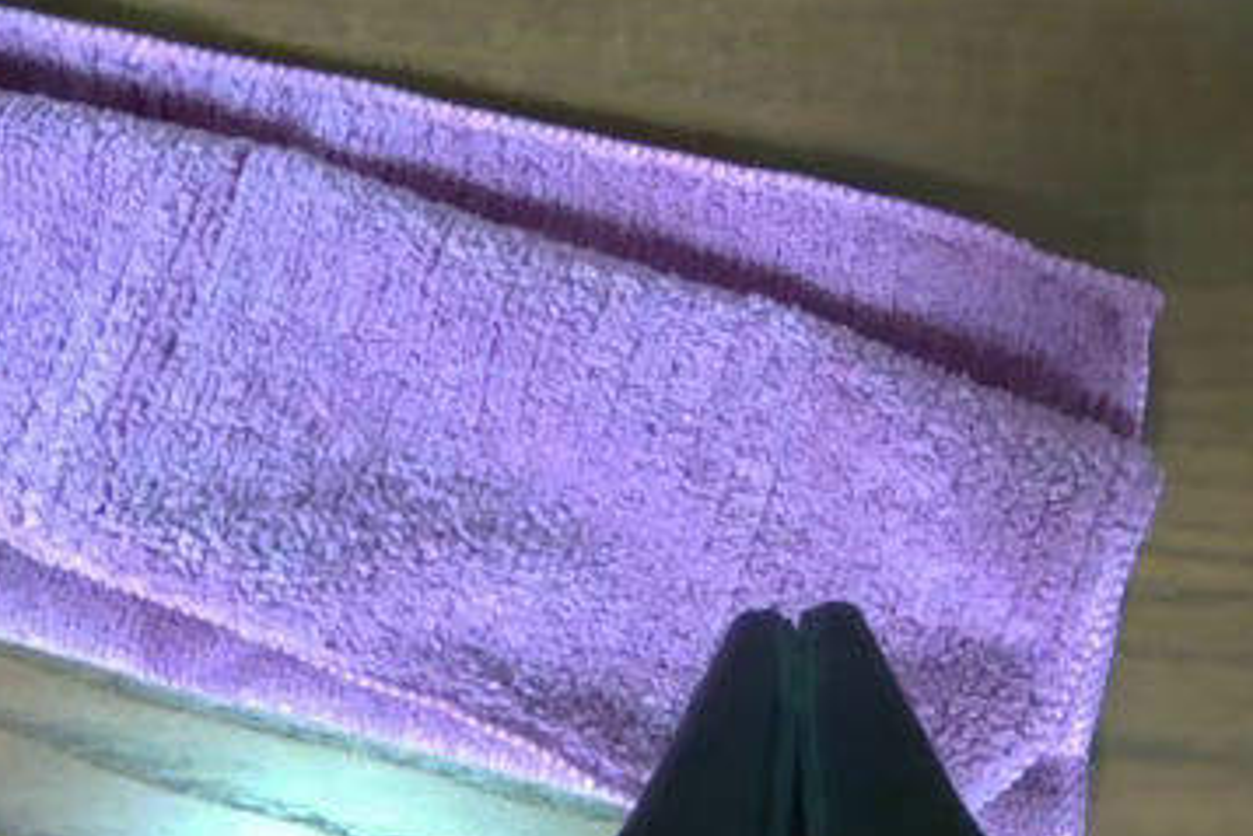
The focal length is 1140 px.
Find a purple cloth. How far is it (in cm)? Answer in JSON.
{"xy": [327, 397], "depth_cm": 20.2}
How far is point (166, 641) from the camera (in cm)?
20.4
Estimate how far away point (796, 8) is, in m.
0.222
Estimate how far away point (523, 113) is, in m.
0.220
